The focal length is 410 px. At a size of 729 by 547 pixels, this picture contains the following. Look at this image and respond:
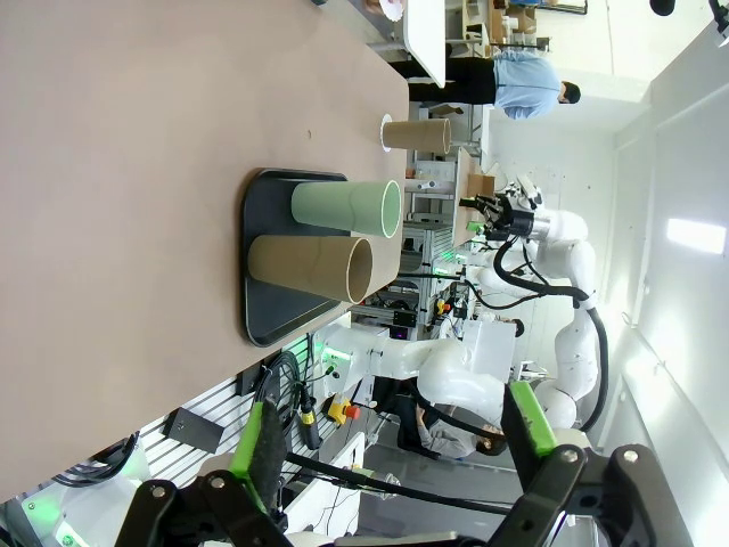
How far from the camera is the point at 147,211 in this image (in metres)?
0.39

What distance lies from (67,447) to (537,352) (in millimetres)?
5133

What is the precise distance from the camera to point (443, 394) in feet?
3.33

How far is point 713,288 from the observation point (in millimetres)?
2351

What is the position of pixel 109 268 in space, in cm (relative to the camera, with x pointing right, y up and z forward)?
(-24.7, 1.0, 34.9)

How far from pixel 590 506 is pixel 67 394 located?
0.41 meters

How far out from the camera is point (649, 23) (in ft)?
11.68

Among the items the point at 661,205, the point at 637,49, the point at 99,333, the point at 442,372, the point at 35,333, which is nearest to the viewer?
the point at 35,333

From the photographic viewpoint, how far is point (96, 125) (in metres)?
0.30

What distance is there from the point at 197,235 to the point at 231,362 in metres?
0.19

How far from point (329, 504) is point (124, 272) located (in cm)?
109.2

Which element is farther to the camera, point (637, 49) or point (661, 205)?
point (637, 49)

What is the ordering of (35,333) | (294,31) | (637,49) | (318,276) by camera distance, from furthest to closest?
(637,49) > (294,31) > (318,276) > (35,333)

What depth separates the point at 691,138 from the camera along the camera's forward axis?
2.68m

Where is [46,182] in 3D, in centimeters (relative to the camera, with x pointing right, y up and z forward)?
(-26.8, 8.1, 26.8)

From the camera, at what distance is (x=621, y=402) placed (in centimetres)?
379.7

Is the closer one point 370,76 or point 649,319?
point 370,76

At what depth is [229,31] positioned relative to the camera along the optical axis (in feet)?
1.44

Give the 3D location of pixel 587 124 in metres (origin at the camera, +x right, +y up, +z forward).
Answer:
(2.704, 1.856, 4.241)

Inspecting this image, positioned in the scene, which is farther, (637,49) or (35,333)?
(637,49)

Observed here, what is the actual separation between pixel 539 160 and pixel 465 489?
3.85m

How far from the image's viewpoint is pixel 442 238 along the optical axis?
2.63 meters

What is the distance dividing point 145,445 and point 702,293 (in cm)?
364.7
